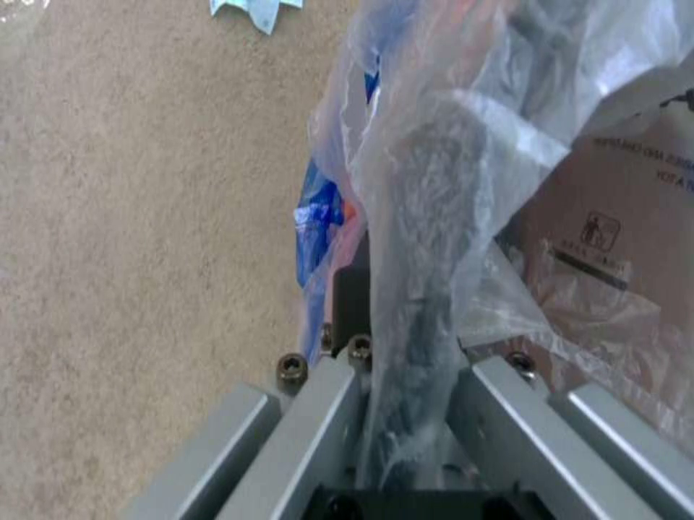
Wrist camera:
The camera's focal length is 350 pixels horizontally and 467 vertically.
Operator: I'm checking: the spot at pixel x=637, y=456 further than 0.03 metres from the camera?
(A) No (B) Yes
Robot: (B)
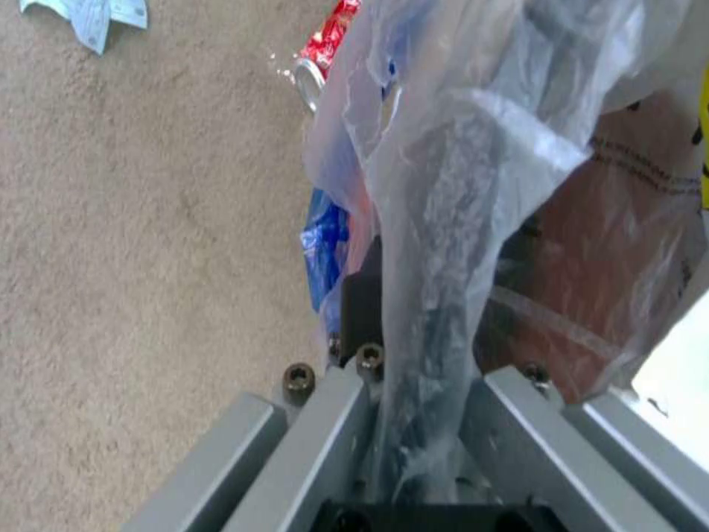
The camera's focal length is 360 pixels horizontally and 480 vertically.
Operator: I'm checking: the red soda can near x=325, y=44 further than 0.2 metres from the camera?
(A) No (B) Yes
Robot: (B)
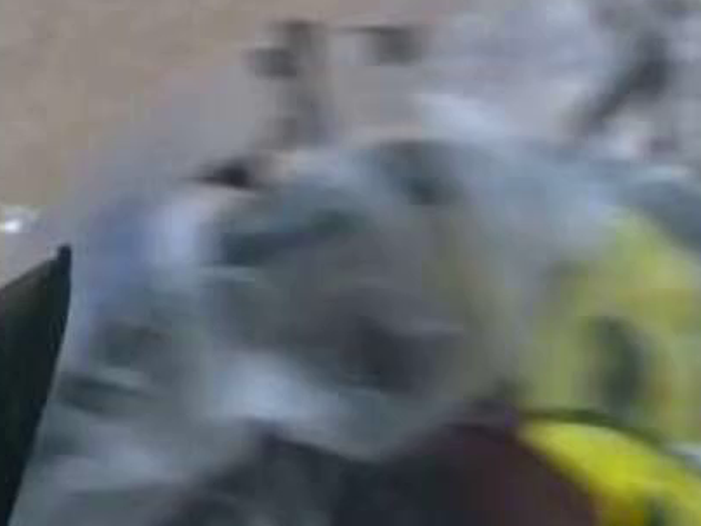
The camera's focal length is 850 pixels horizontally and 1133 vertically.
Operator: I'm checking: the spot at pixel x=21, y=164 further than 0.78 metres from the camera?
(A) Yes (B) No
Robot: (B)
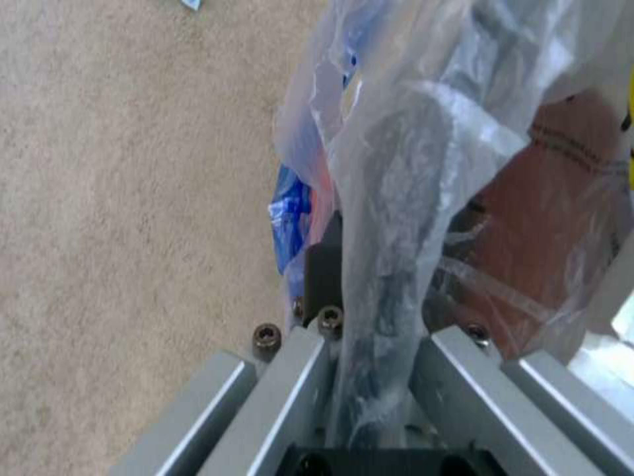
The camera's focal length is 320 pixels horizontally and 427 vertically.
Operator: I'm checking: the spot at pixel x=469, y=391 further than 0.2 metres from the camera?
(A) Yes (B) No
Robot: (B)
